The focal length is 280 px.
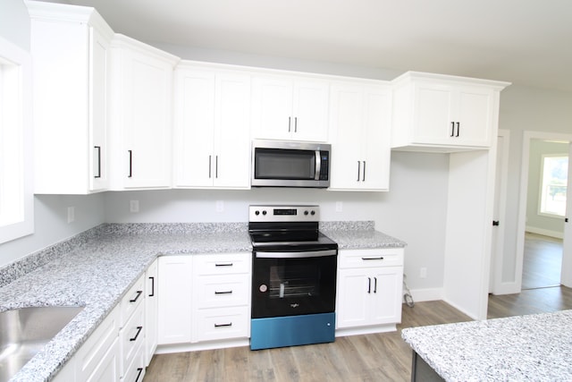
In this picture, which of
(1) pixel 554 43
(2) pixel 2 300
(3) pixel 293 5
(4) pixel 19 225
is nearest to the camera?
(2) pixel 2 300

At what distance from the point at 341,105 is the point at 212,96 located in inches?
46.3

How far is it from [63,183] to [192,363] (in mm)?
1575

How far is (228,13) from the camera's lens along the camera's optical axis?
2115mm

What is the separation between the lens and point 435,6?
1961 mm

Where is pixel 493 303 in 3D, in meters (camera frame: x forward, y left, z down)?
(3.36, -2.48, 1.34)

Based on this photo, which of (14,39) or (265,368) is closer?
(14,39)

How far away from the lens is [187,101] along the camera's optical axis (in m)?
2.37

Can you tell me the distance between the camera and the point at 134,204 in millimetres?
2625

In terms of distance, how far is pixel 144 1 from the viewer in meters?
1.98

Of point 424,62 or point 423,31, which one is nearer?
point 423,31

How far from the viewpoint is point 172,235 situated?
2617 mm

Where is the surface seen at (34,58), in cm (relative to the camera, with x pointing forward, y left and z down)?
(159, 143, -75)

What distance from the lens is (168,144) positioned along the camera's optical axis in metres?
2.30

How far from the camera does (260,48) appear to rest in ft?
8.75

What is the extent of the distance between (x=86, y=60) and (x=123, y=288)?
1.33 m

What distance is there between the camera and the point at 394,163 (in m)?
3.15

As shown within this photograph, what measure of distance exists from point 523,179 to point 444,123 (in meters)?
1.83

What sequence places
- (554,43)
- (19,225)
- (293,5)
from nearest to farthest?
1. (19,225)
2. (293,5)
3. (554,43)

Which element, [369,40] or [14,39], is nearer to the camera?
[14,39]

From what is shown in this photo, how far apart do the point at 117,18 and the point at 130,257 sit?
1.86 m

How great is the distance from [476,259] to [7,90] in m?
3.96

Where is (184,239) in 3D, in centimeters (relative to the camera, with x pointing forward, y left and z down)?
(248, 90, 43)
